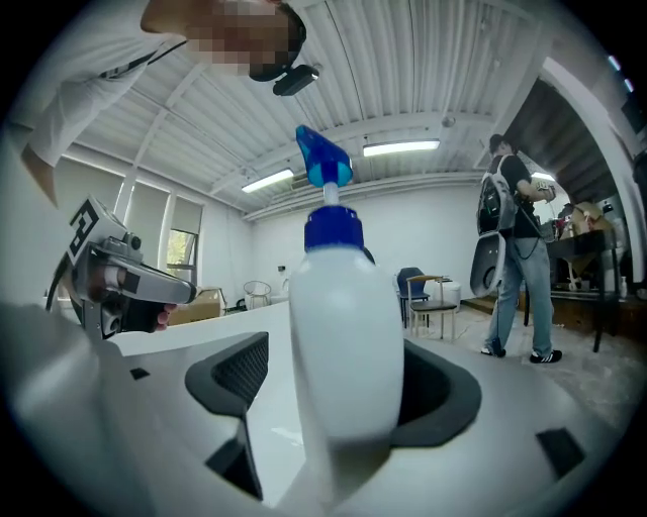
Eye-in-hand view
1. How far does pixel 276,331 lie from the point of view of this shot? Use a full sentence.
From the viewpoint of this photo, pixel 276,331 is 27.4 in away.
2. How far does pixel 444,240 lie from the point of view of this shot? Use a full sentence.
From the viewpoint of this photo, pixel 444,240 is 105.1 in away.
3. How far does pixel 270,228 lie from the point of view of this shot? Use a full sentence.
From the viewpoint of this photo, pixel 270,228 is 161.9 in away.
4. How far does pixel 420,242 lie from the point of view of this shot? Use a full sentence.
From the viewpoint of this photo, pixel 420,242 is 112.2 in away.
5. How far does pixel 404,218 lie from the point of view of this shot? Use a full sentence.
From the viewpoint of this photo, pixel 404,218 is 117.4 in away.
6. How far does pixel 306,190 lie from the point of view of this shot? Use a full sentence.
From the viewpoint of this photo, pixel 306,190 is 123.6 in away.
